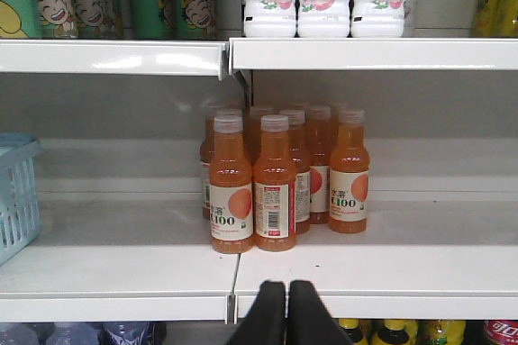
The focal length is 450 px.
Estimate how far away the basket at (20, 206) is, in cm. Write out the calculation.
True span ≈ 17.3 cm
Opposite edges: (20, 133), (20, 249)
Span in pixels = 249 - 133 = 116 px
Depth = focal length · true span / span in pixels = 450 · 17.3 / 116 = 67.1 cm
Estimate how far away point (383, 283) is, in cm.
58.4
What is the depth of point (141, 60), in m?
0.452
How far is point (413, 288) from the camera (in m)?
0.572
